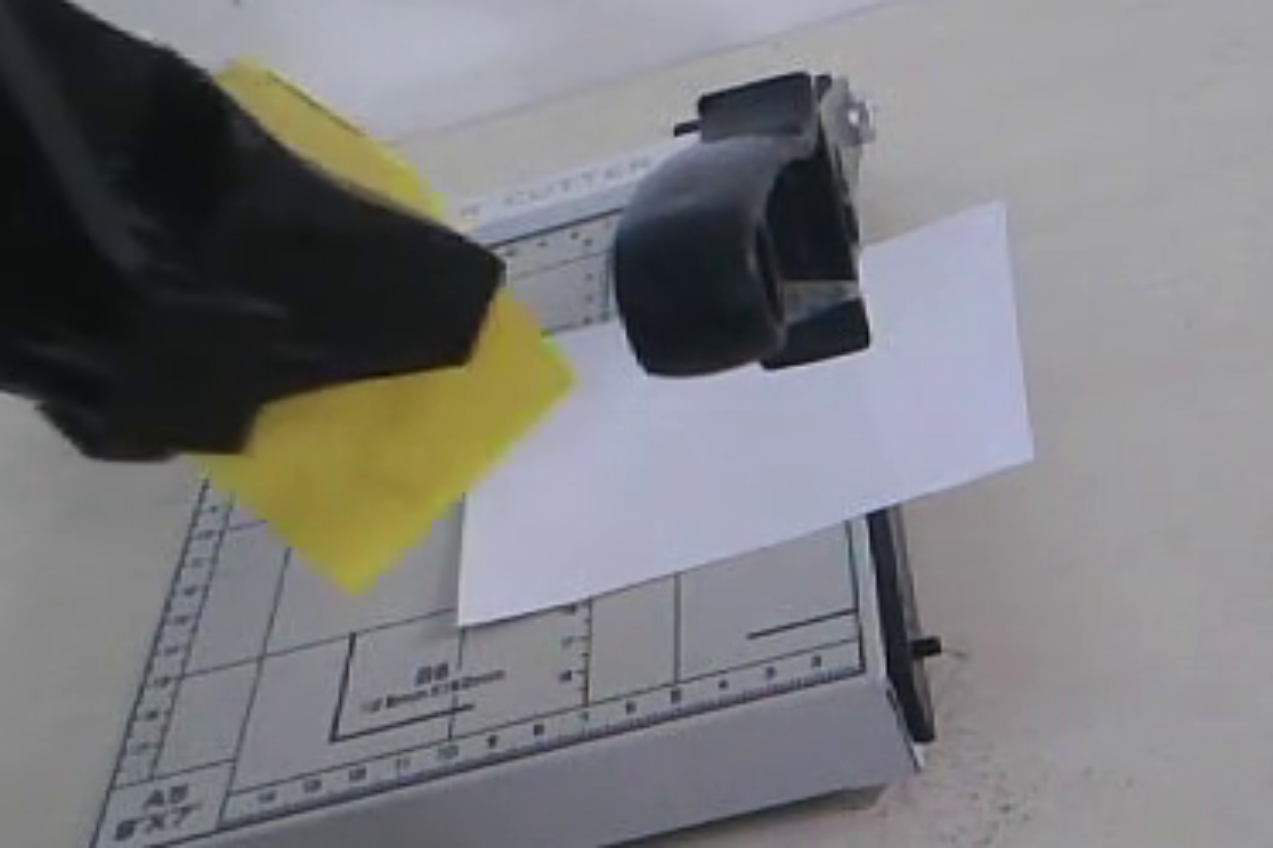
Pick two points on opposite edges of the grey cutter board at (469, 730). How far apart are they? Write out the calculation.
Real span ~ 17.9 cm
Edges: (133, 713), (915, 754)
Span in the image = sqrt((915 - 133)**2 + (754 - 713)**2) = 783 px
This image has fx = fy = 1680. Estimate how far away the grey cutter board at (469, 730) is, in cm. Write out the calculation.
Distance from the camera = focal length * real span / span in the image = 1680 * 17.9 / 783 = 38.4 cm
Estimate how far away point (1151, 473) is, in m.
0.404
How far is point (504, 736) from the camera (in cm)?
34.7
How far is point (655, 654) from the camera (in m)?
0.352
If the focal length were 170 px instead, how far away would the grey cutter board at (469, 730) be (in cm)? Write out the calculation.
Distance from the camera = focal length * real span / span in the image = 170 * 17.9 / 783 = 3.9 cm
